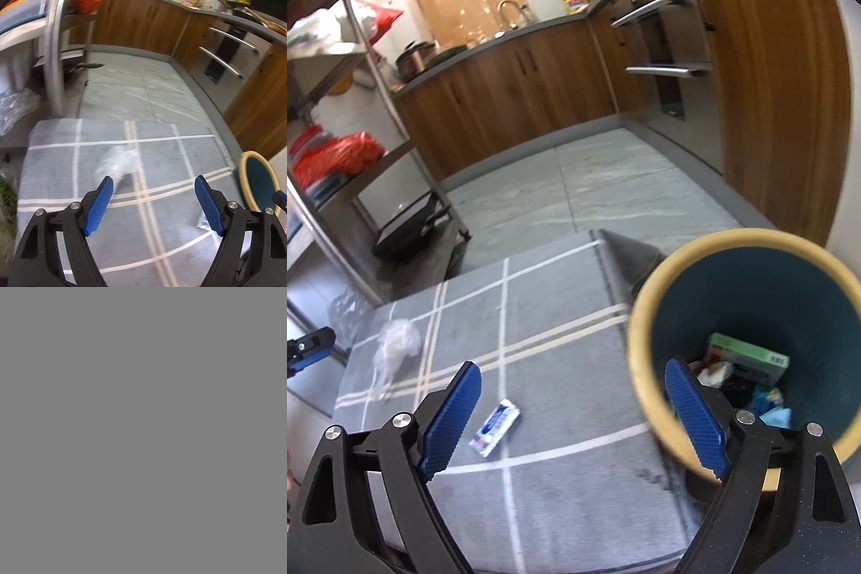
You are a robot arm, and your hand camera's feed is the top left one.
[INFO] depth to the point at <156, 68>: 1.216 metres
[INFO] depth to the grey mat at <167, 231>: 0.203 metres
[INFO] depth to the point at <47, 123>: 0.264 metres
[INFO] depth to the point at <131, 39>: 1.142 metres
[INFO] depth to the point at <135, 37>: 1.126 metres
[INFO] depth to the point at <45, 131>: 0.253 metres
